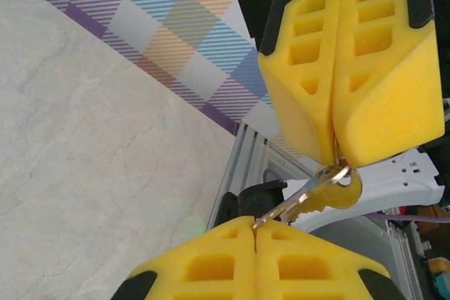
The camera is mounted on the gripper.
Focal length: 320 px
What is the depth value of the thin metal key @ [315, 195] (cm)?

Close to 8.7 cm.

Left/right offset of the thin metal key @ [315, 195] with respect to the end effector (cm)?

For the thin metal key @ [315, 195]: 1.6 cm to the right.

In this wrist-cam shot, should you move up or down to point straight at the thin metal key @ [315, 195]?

Go up to aim at the thin metal key @ [315, 195].

